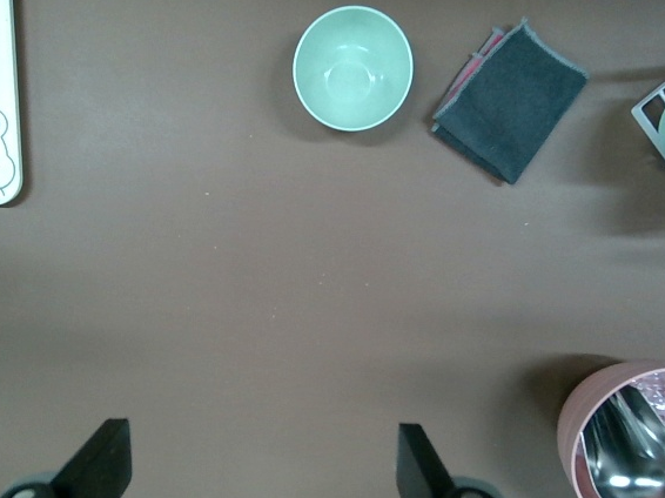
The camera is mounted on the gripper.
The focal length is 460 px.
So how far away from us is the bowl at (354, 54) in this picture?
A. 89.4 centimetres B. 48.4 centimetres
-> B.
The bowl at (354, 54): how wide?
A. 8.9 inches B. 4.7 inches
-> B.
